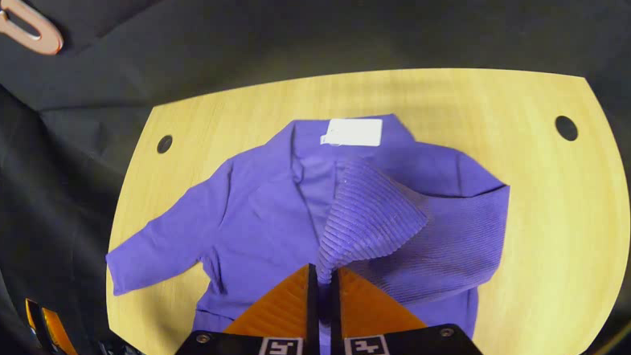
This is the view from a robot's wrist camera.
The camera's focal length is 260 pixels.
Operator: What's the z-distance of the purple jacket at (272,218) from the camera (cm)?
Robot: 39.0 cm
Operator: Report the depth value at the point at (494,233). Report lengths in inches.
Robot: 10.8 in
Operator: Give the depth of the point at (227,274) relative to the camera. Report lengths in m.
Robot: 0.370 m
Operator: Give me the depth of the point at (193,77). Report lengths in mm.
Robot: 456 mm
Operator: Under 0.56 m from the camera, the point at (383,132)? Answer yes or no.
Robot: yes
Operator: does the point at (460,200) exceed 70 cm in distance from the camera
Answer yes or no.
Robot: no
